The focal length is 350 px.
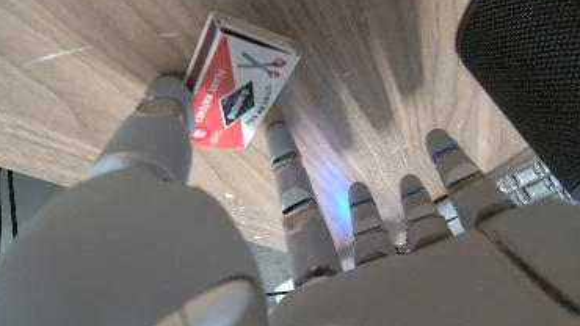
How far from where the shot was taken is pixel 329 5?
0.142m

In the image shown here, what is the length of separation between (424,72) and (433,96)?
0.029 metres

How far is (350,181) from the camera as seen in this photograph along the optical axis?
0.884 ft

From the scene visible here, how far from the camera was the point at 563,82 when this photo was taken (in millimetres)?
133

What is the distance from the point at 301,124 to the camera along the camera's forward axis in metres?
0.194

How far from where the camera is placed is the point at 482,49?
16.7cm

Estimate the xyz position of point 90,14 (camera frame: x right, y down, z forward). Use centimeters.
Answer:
(-6.1, -4.2, 11.6)

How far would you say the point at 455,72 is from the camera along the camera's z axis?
0.689ft

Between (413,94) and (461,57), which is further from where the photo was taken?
(413,94)

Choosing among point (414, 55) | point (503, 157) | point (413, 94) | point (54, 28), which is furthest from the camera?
point (503, 157)

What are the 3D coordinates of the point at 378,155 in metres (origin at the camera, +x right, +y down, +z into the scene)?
(0.068, -0.005, 0.257)

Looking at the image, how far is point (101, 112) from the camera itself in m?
0.144

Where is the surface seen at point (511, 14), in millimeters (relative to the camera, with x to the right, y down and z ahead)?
(101, -62, 150)

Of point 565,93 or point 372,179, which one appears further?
point 372,179

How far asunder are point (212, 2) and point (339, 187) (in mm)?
175

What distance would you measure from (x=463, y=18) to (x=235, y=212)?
175mm

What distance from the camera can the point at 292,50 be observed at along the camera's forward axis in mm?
140

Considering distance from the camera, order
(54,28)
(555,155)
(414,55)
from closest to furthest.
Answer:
(54,28), (555,155), (414,55)

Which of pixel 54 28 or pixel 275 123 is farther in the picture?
pixel 275 123

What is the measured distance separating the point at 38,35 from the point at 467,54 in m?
0.183

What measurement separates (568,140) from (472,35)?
66 millimetres

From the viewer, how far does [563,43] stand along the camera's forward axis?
132 millimetres

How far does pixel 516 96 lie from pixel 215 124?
5.41 inches
